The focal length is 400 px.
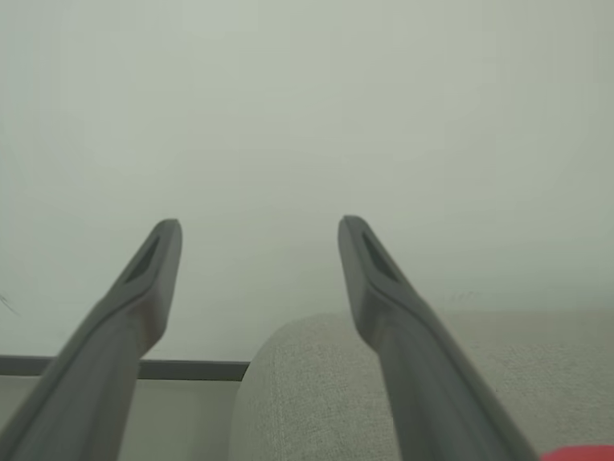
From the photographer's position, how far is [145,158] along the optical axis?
1.991 ft

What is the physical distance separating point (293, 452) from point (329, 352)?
0.109 m

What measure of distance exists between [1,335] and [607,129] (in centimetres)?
110.4

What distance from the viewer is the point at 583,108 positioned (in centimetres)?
65.3

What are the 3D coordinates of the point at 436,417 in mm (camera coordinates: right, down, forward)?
(21, 30, 66)

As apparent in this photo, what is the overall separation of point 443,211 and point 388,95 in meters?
0.213

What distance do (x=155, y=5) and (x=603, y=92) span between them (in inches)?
25.37

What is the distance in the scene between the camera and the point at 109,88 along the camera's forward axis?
1.838 feet

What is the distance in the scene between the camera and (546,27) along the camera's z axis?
1.966ft

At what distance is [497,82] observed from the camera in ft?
2.041

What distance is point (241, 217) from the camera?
0.667 m

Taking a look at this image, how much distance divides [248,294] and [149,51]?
429 mm

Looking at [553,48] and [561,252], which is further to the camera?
[561,252]

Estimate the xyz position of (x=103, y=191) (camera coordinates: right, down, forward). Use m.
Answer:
(-0.331, -0.065, 0.619)

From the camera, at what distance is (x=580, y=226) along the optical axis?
0.739 metres

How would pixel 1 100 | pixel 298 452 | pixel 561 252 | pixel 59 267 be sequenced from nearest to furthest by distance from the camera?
1. pixel 298 452
2. pixel 1 100
3. pixel 59 267
4. pixel 561 252

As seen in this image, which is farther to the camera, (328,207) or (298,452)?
(328,207)

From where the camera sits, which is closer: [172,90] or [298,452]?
[298,452]

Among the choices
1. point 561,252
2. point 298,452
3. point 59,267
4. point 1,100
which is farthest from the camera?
point 561,252

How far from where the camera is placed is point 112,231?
647 millimetres

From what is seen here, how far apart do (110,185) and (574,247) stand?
30.96 inches

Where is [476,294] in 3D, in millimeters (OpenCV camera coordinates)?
(303, 116, 779)

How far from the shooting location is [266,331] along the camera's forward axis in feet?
2.518
